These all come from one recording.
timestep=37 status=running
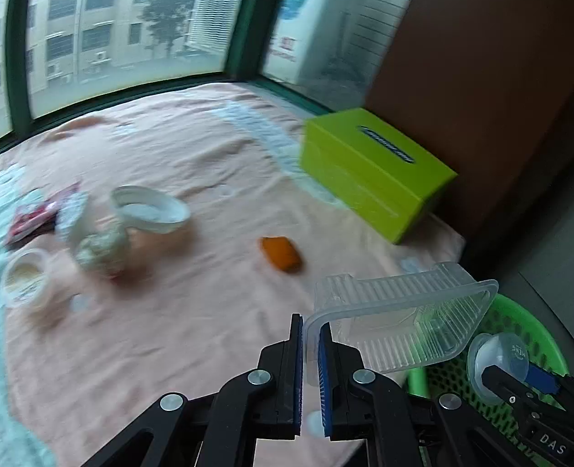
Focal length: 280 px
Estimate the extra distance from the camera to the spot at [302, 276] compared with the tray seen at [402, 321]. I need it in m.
Roughly 0.156 metres.
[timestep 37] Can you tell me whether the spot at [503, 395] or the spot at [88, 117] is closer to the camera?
The spot at [503, 395].
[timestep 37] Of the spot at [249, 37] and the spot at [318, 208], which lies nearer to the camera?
The spot at [318, 208].
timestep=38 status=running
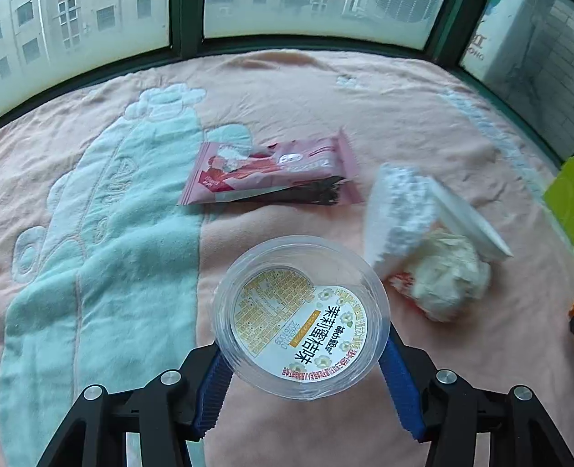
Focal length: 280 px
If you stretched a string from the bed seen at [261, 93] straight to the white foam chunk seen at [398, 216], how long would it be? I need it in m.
Roughly 0.253 metres.
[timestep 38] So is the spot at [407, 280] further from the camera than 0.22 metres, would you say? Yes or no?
No.
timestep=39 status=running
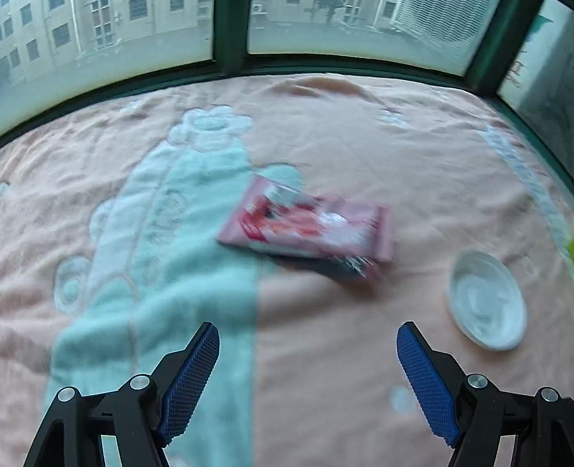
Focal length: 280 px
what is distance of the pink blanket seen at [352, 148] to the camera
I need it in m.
Roughly 0.307 metres.
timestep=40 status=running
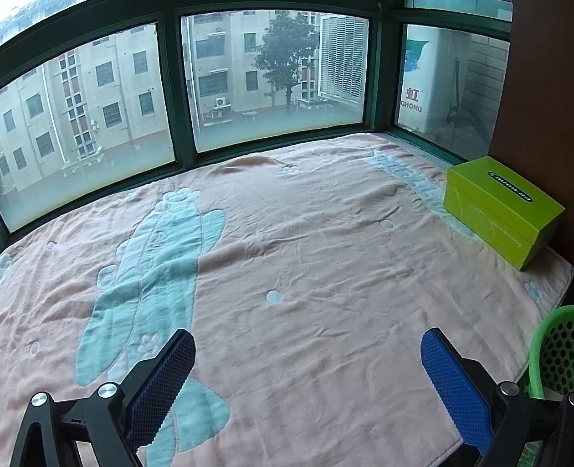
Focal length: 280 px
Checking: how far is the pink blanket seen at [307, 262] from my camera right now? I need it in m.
Roughly 0.391 metres.
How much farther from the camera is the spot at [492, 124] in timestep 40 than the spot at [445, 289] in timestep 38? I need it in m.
0.800 metres.
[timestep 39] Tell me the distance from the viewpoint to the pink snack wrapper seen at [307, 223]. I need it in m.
Roughly 0.222 metres.
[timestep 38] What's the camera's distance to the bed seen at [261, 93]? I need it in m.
Roughly 0.311 metres.
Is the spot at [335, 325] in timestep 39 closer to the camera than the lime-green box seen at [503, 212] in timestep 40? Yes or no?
Yes.
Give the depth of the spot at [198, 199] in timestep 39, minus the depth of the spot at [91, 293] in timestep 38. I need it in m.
0.094 metres.
